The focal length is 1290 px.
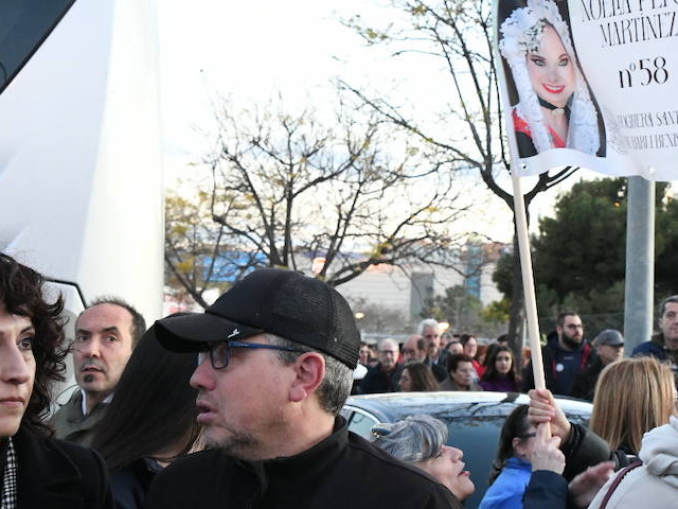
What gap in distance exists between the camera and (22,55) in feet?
18.9

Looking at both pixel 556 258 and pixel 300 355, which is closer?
pixel 300 355

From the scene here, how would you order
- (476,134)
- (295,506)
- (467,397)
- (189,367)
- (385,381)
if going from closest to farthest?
(295,506), (189,367), (467,397), (385,381), (476,134)

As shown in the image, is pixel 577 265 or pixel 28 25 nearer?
pixel 28 25

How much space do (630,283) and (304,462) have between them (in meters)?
7.93

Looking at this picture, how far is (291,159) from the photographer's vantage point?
106 ft

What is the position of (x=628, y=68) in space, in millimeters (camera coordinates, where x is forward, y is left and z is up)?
(5524, -1268, 813)

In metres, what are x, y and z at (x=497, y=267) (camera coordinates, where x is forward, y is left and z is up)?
(34.01, -4.20, -0.36)

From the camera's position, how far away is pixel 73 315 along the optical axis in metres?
5.68

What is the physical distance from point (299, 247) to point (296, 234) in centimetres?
39

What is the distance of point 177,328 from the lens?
3225 mm

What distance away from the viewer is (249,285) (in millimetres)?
3281

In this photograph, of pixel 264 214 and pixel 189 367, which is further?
pixel 264 214

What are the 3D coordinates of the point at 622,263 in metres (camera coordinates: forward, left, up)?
(29.73, -6.62, -0.23)

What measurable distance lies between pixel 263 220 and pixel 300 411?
29.9m

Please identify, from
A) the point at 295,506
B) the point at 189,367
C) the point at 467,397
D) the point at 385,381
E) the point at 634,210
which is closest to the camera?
the point at 295,506

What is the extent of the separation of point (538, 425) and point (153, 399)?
1399mm

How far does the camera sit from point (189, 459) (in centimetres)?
330

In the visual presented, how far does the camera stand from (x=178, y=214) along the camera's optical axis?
36.3m

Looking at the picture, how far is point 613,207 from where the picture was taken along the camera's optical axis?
1198 inches

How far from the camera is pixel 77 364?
538cm

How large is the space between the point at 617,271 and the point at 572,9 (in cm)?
2496

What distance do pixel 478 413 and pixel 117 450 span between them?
3.65 meters
